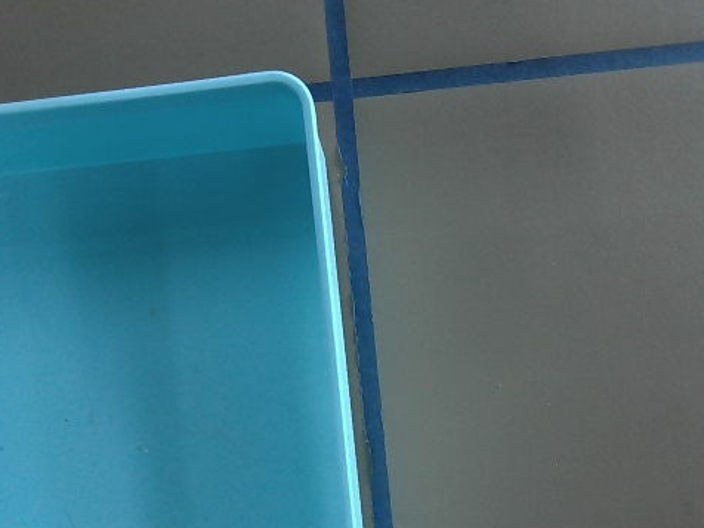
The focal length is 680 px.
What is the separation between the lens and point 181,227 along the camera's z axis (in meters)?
0.364

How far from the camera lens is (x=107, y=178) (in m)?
0.366

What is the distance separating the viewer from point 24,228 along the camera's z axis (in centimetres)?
37.0

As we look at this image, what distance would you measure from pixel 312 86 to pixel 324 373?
0.150 m

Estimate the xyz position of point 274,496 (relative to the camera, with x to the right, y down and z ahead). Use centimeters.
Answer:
(-4.1, 12.4, 36.5)

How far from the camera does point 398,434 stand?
0.361 m

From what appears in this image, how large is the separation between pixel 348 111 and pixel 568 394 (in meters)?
0.187

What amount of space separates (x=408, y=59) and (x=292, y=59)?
2.38 inches

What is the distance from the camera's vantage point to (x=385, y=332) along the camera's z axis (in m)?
0.359

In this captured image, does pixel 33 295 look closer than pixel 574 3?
No

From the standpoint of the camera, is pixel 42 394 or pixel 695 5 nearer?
pixel 695 5

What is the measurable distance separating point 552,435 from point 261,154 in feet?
0.696

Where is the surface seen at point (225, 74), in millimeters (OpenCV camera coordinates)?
(-65, -98, 361)

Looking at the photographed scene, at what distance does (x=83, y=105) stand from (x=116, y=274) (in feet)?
0.409

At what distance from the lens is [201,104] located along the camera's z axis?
0.275 m

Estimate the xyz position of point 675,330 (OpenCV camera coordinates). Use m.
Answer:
(0.168, 0.035, 0.347)

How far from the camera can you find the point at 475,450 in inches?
14.07

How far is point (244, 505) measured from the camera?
36.6 centimetres

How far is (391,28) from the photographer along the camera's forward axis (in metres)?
0.353

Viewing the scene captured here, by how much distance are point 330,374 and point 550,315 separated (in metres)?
0.119

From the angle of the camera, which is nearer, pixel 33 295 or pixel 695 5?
pixel 695 5
